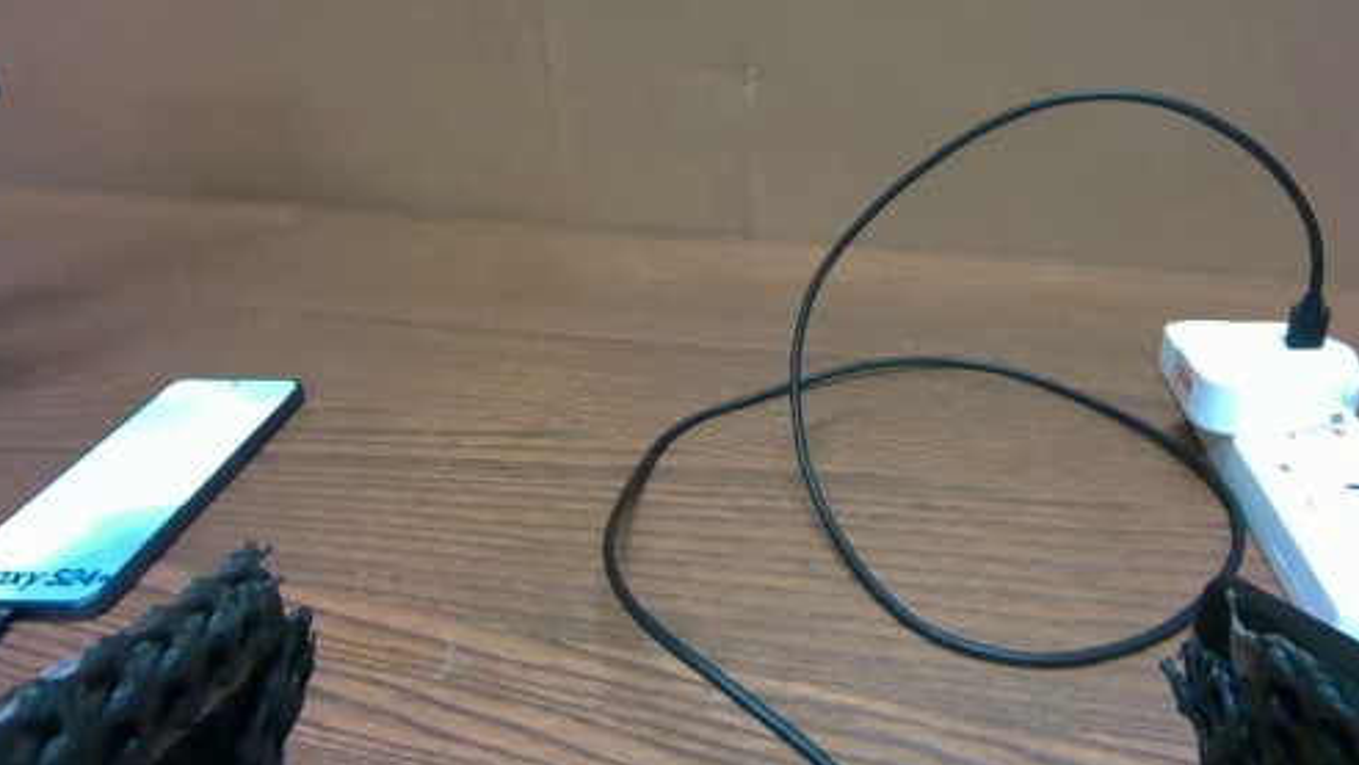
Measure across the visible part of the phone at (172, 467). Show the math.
Actual size ≈ 15.8 cm
Edges: (4, 606), (281, 378)
Size in the image = √((281 - 4)² + (606 - 378)²) = 359 px
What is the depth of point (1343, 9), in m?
0.498
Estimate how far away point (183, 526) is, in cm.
38.5
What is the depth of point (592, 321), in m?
0.547
